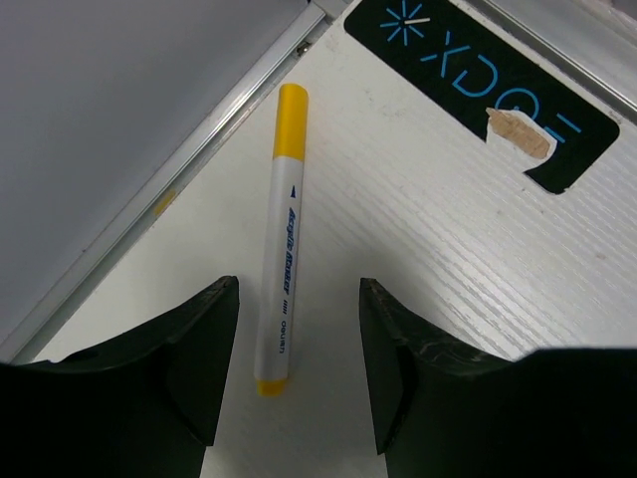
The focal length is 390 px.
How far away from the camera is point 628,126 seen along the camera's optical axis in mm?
141

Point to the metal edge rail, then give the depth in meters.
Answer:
(229,110), 0.198 meters

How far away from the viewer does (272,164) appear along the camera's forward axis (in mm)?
160

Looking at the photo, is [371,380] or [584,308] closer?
[371,380]

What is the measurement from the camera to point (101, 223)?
0.205m

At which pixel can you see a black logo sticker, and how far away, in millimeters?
[478,90], 152 millimeters

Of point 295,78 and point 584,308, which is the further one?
point 295,78

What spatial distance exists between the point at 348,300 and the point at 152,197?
0.117 m

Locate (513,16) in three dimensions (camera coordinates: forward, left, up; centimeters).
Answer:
(17.5, -9.1, 10.2)

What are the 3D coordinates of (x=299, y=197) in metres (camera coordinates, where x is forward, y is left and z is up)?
(0.159, 0.005, 0.018)

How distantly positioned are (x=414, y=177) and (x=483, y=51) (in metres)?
0.057

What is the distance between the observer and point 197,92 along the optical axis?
19.6cm

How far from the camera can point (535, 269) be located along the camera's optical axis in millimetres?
143

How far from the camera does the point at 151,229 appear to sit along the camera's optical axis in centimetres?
17.3

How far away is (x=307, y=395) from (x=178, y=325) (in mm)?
77

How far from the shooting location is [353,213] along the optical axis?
157mm

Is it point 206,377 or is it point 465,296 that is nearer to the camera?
point 206,377

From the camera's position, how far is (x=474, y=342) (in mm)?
144

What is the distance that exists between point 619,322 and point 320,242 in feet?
0.362
